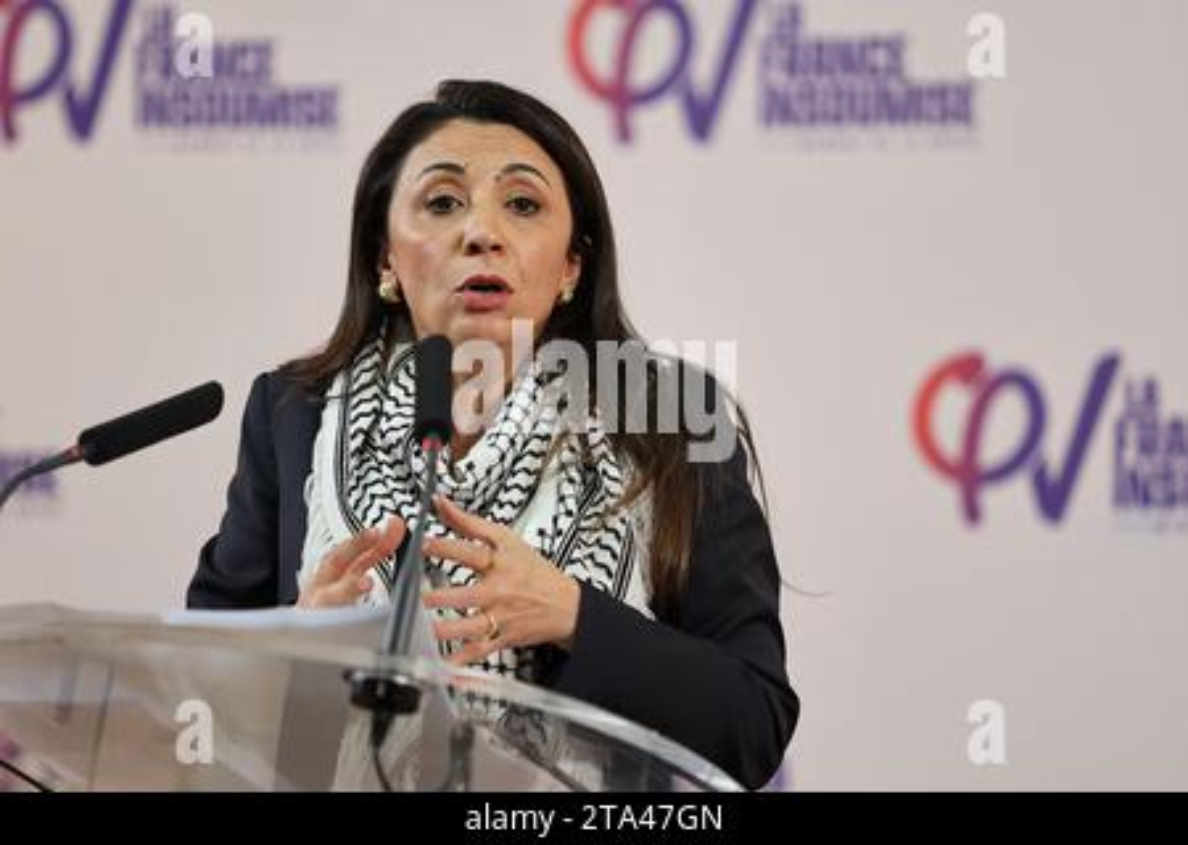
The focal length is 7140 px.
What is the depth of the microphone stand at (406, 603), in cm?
468.0
